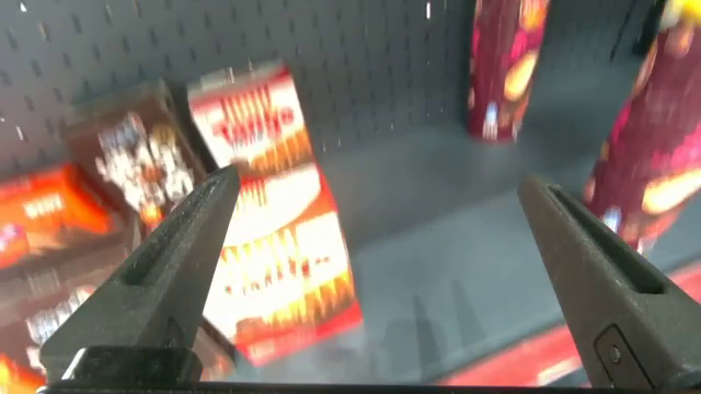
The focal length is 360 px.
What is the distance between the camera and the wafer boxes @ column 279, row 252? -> 20.9cm.
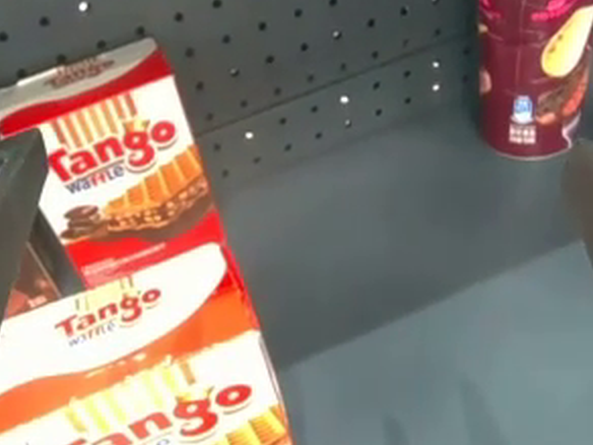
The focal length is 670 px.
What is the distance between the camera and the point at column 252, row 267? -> 43.1cm.
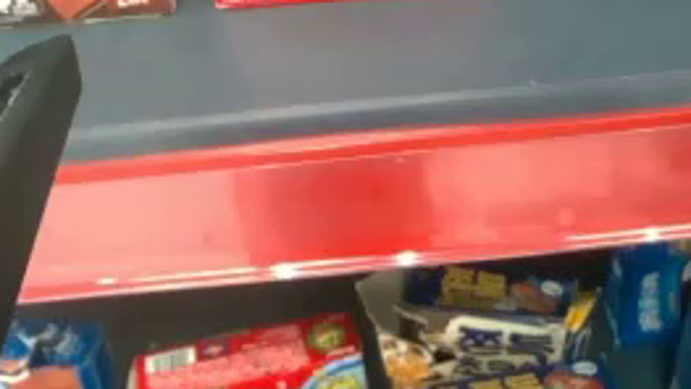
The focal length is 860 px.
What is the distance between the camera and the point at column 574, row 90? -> 25.7cm.
